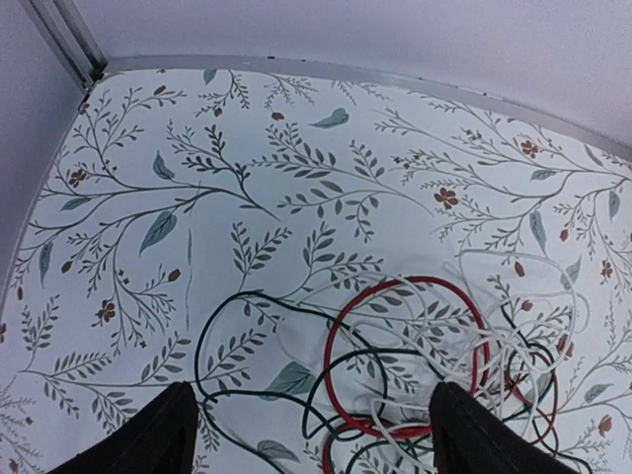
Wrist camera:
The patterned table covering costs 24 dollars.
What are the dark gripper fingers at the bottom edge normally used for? They are used to grasp and pick up objects.
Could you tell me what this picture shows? A tangle of red, dark green and white cord-like strands lies on a pale surface with a leafy floral pattern, with black gripper tips at the bottom edge.
Please report the distance between the lens and the metal corner post located at (64,40). A rough figure will do. Reply in plain English. That's 226 millimetres.
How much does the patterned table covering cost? It costs 24 dollars.
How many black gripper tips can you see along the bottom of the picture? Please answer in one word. Two
Distance of the spot at (516,160) from the lens? A rough figure will do. Reply in plain English. Around 211 millimetres.
